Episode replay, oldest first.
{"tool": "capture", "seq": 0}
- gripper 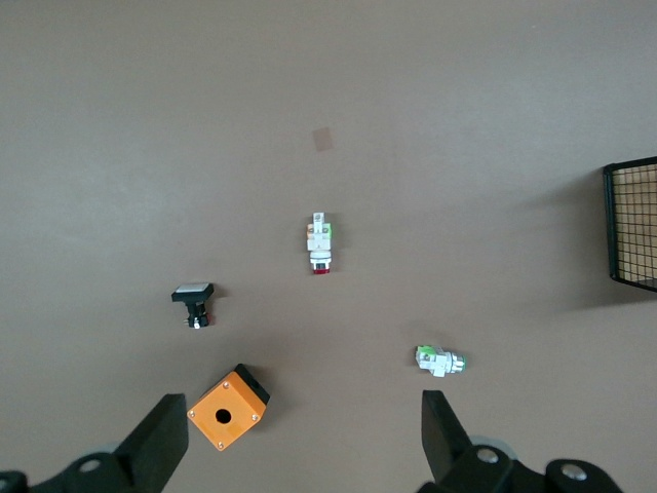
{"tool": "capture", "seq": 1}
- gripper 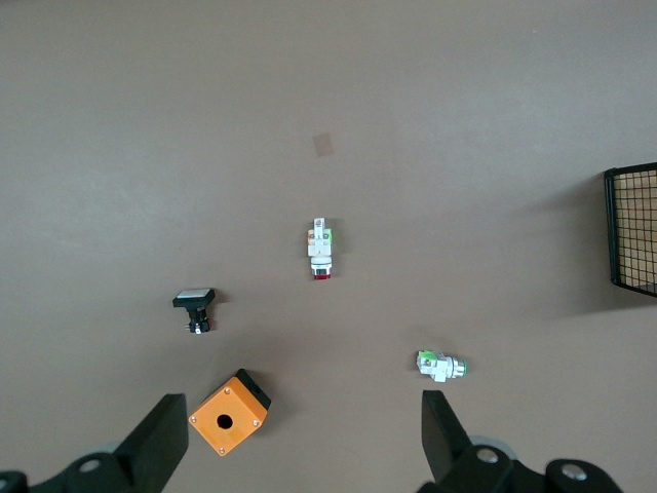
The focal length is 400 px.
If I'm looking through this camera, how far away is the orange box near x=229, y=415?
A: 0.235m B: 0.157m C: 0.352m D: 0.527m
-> D
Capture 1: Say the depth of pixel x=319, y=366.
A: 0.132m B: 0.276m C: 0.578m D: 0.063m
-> C
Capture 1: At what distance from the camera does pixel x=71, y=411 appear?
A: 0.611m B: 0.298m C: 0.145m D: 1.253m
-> A
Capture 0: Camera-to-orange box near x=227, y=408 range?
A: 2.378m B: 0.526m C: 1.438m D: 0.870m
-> B
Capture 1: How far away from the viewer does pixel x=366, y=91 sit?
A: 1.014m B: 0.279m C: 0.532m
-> C
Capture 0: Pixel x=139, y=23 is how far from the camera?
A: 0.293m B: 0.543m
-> B
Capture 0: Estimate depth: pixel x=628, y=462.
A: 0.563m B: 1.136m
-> A
